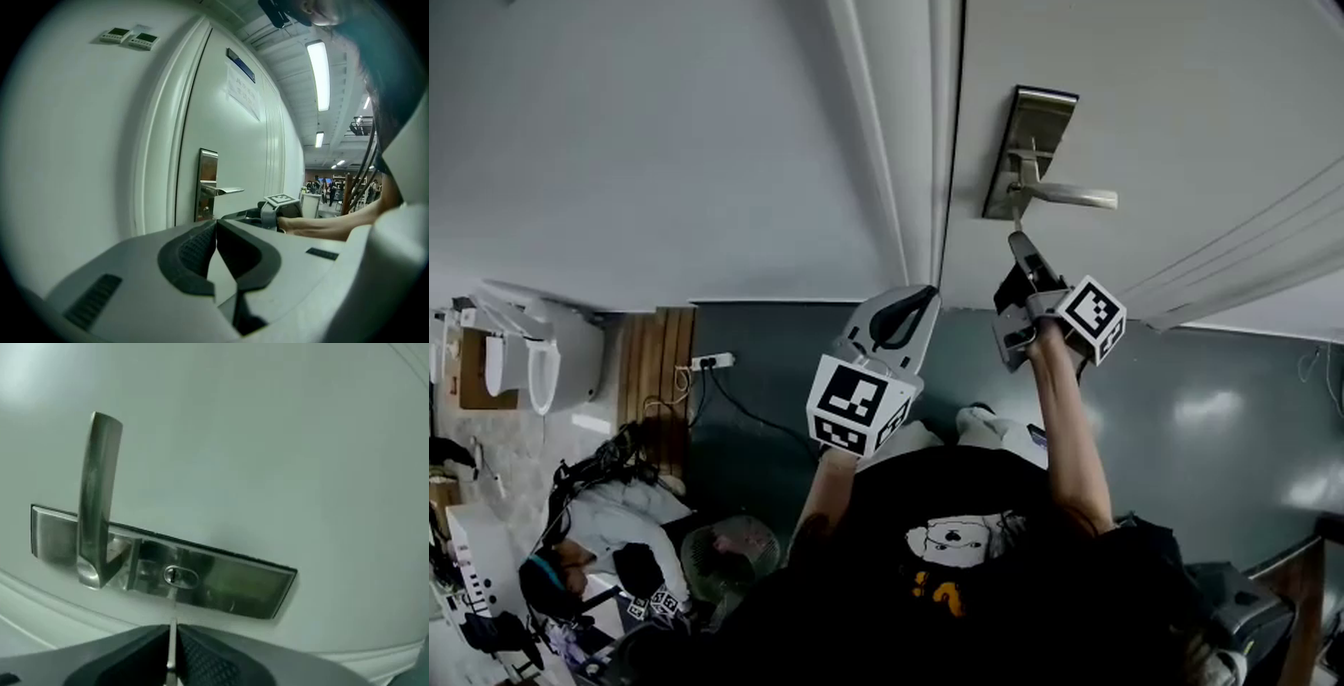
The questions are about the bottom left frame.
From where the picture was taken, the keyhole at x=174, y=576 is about seven inches away.
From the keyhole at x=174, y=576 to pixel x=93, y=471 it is five inches.
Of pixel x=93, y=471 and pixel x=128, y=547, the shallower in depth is pixel x=93, y=471.
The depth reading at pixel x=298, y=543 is seven inches.
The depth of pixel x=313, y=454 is seven inches.
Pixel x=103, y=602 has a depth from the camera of seven inches.
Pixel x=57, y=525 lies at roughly six inches from the camera.
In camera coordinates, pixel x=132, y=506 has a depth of six inches.
